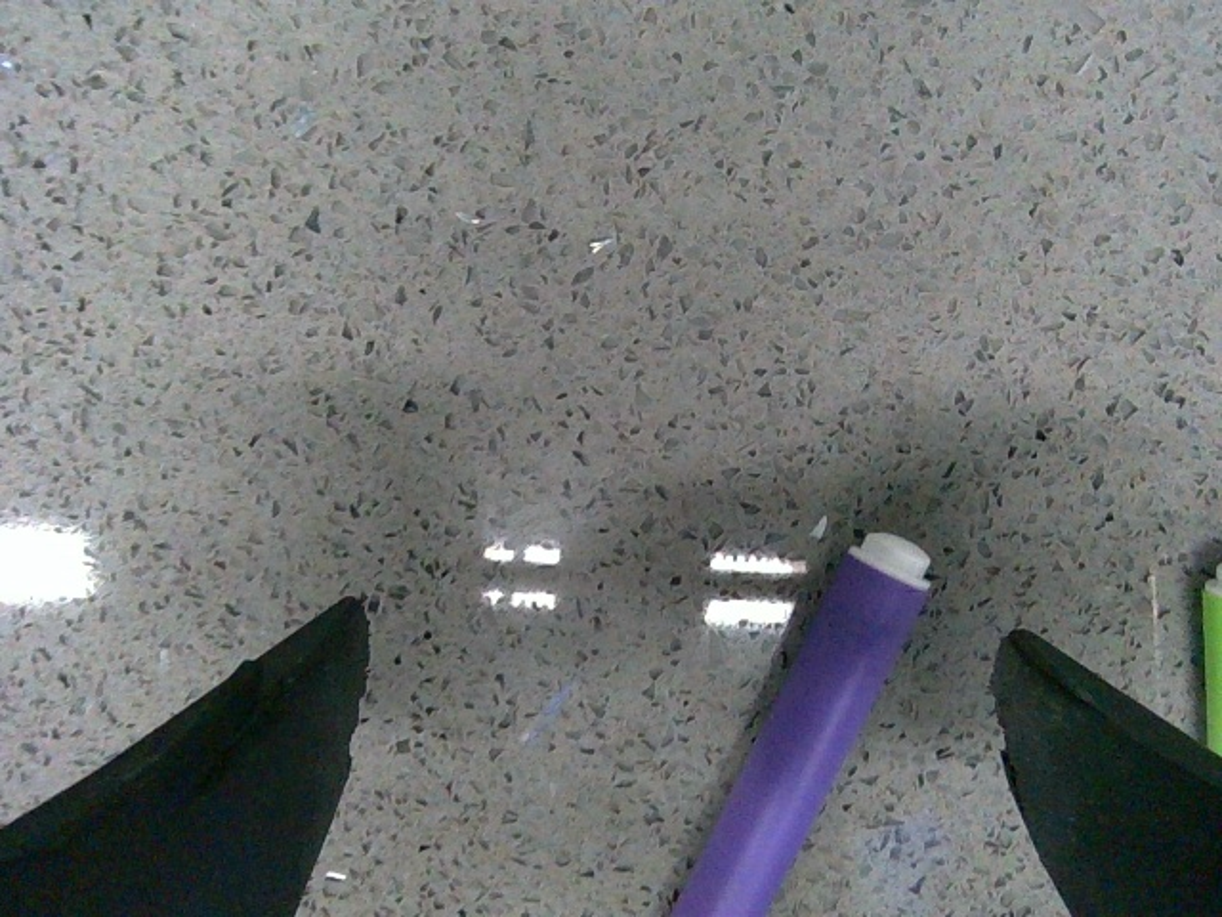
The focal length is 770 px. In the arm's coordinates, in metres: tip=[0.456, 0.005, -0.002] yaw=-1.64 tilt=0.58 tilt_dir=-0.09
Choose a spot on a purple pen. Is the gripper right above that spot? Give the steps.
Purple pen: at (867, 612)
Spot straight below the gripper: (652, 598)
Gap right in the image ≈ 0.035 m
Gap up in the image ≈ 0.000 m
Image right, in the arm's axes = (cos(yaw), sin(yaw)) = (cos(-1.64), sin(-1.64)) = (-0.069, -0.998)
Image up, in the arm's axes = (-sin(yaw), cos(yaw)) = (0.998, -0.069)
Move = gap right × image right + gap up × image up = 0.035 × (-0.069, -0.998) + 0.000 × (0.998, -0.069) = (-0.002, -0.035) m
Goal = tip + move = (0.456, 0.005) + (-0.002, -0.035) = (0.454, -0.030) m
Length of the move = √((-0.002)² + (-0.035)²) = 0.035 m
Lined up (within 0.02 m)? 0.035 ≥ 0.02, so no
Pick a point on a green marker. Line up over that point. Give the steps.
Green marker: at (1211, 612)
Spot straight below the gripper: (652, 598)
Gap right in the image ≈ 0.101 m
Gap up in the image ≈ 0.000 m
Image right, in the arm's axes = (cos(yaw), sin(yaw)) = (cos(-1.64), sin(-1.64)) = (-0.069, -0.998)
Image up, in the arm's axes = (-sin(yaw), cos(yaw)) = (0.998, -0.069)
Move = gap right × image right + gap up × image up = 0.101 × (-0.069, -0.998) + 0.000 × (0.998, -0.069) = (-0.007, -0.101) m
Goal = tip + move = (0.456, 0.005) + (-0.007, -0.101) = (0.449, -0.096) m
Length of the move = √((-0.007)² + (-0.101)²) = 0.101 m
Already lined up (within 0.02 m)? 0.101 ≥ 0.02, so no
